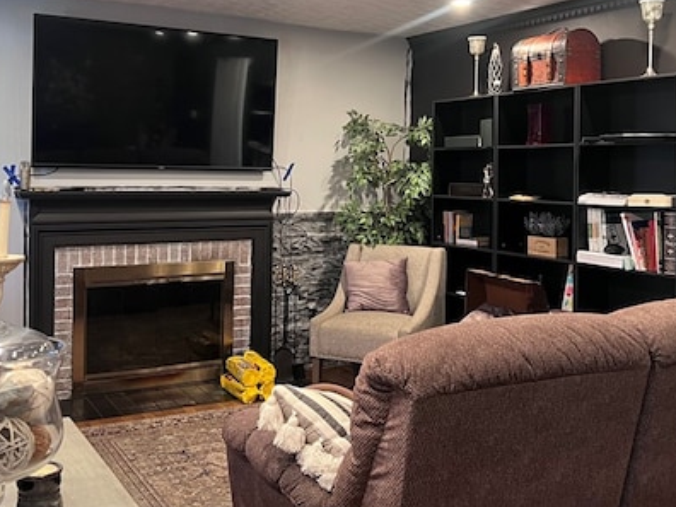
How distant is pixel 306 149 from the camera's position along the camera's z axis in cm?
586

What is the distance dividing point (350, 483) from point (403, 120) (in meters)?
4.58

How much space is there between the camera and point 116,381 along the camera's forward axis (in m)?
5.31

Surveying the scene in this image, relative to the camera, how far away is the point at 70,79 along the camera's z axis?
4925 mm

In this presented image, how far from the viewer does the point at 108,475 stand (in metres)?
1.85

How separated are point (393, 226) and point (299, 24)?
1.55 meters

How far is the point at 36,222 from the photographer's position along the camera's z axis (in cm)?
485

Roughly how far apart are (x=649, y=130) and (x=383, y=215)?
1966mm

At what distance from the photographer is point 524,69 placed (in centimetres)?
486

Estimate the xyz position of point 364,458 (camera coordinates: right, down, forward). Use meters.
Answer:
(0.06, 0.46, 1.91)

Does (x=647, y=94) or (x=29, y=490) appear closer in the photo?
(x=29, y=490)

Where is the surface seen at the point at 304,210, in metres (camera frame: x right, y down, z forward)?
(-0.24, -0.31, 5.88)

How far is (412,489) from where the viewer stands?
1.85 m

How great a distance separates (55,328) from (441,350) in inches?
146

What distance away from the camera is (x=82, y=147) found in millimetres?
4999

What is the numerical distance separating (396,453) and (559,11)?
3.82m

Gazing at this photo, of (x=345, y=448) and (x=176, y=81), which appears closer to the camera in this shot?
(x=345, y=448)

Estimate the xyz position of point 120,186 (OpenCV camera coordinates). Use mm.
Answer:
(-1374, -422, 5209)

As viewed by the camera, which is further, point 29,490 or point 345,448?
point 345,448

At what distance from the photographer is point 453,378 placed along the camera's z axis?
1.80 meters

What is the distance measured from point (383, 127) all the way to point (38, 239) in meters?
2.44

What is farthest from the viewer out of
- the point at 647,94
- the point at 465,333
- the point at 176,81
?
the point at 176,81

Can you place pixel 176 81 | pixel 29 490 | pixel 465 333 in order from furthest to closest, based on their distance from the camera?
1. pixel 176 81
2. pixel 465 333
3. pixel 29 490
